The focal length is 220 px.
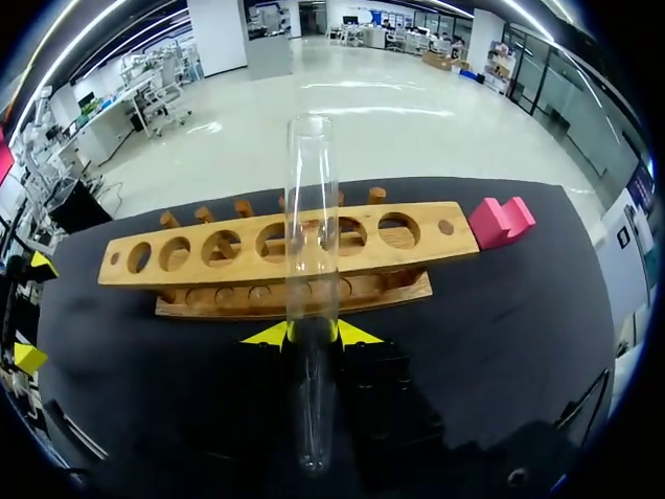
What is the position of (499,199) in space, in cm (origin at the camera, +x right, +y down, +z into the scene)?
(24.0, -6.8, 24.3)

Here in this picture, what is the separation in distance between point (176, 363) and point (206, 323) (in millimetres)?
48

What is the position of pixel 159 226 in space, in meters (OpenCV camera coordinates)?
(-0.197, -0.025, 0.195)

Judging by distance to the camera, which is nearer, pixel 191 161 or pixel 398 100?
pixel 191 161

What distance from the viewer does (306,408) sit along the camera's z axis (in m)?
0.08

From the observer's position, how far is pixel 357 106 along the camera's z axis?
2.00 m

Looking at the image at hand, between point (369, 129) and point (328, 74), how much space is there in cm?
181.5

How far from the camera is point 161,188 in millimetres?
1322

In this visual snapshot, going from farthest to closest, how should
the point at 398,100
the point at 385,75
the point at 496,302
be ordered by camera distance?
the point at 385,75 → the point at 398,100 → the point at 496,302

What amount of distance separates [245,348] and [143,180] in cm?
222.0

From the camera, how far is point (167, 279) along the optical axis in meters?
0.09

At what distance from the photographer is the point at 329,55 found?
322.8 cm

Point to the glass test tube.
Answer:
(310, 199)

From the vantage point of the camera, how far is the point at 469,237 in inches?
4.15

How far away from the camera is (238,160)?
147.9 centimetres

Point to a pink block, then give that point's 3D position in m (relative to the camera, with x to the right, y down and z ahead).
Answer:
(502, 221), at (0.172, -0.026, 0.173)

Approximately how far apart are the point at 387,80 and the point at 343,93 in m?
1.09

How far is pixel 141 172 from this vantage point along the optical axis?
1452 millimetres

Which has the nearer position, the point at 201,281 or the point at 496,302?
the point at 201,281
